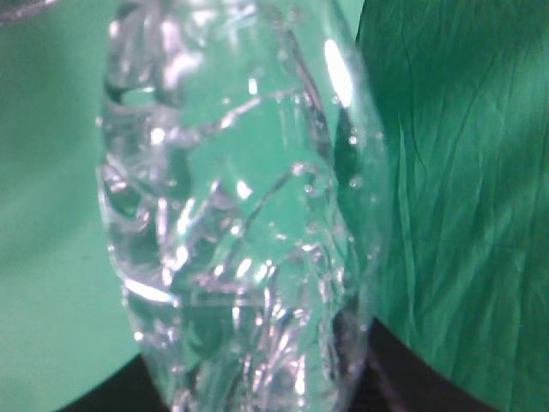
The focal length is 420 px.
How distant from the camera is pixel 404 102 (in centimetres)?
42.8

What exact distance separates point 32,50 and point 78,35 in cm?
2.2

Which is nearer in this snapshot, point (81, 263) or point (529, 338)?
point (81, 263)

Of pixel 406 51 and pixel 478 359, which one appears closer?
pixel 478 359

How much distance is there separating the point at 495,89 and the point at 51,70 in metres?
0.372

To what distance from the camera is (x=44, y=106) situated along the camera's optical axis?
0.166 m

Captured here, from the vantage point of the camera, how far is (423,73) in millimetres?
426

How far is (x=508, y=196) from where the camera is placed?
14.74 inches

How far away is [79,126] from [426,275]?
12.79 inches

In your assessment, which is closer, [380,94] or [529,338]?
[529,338]

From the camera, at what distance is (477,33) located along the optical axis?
1.353 feet

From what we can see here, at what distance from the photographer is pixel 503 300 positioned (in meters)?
0.361

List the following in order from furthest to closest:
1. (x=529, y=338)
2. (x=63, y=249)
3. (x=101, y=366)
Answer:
(x=529, y=338) > (x=101, y=366) > (x=63, y=249)

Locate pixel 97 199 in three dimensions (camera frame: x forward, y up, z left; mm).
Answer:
(190, -4, 80)

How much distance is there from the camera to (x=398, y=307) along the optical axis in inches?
15.61

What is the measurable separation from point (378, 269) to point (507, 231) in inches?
4.56

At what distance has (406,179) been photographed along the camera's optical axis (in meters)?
0.413

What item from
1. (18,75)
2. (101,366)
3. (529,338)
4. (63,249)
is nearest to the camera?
(18,75)

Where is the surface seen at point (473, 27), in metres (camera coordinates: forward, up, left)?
(0.416, 0.161, -0.193)

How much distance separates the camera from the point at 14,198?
15.9 cm

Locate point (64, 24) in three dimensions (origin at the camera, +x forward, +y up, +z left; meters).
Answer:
(0.172, 0.067, 0.086)

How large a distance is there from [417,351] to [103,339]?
0.940 ft

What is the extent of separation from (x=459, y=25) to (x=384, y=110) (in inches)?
4.27
